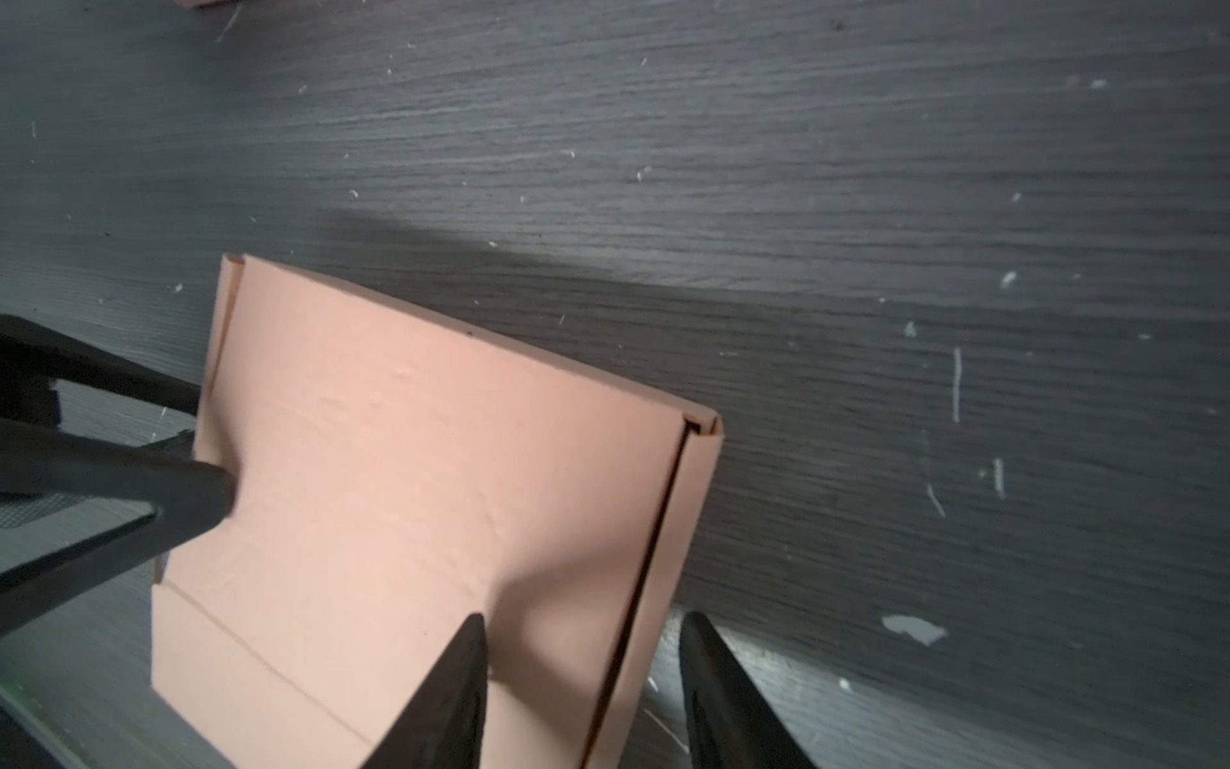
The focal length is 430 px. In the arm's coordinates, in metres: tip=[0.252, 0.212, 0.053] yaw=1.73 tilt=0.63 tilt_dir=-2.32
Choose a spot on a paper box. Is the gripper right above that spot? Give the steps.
Paper box: at (459, 473)
Going straight down, the gripper lands at: (582, 634)
Offset right in the picture ~ -0.031 m
Offset up in the picture ~ 0.031 m
Picture right, in the arm's axes = (cos(yaw), sin(yaw)) = (cos(1.73), sin(1.73)) = (-0.159, 0.987)
Picture up, in the arm's axes = (-sin(yaw), cos(yaw)) = (-0.987, -0.159)
Move = offset right * picture right + offset up * picture up = -0.031 * (-0.159, 0.987) + 0.031 * (-0.987, -0.159) = (-0.026, -0.036) m
Goal = tip + move = (0.252, 0.212) + (-0.026, -0.036) = (0.226, 0.176) m
Distance to move = sqrt((-0.026)**2 + (-0.036)**2) = 0.044 m
Lined up (within 0.02 m)? 0.044 >= 0.02, so no
